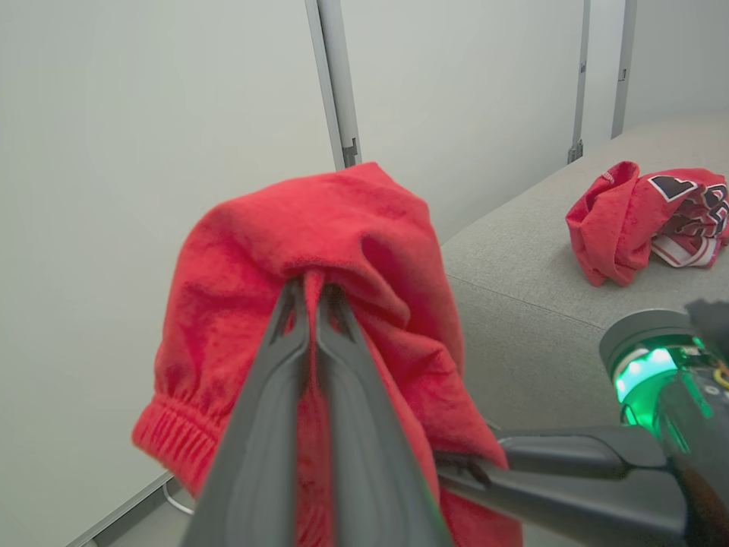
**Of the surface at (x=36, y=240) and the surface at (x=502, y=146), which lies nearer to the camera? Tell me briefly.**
The surface at (x=36, y=240).

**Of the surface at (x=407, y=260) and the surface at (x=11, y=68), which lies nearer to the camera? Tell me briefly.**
The surface at (x=407, y=260).

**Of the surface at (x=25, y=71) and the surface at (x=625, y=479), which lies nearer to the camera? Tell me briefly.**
The surface at (x=625, y=479).

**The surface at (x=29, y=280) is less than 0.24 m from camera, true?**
no

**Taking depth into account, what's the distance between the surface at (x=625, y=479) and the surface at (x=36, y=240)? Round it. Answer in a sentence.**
That's roughly 0.58 m.

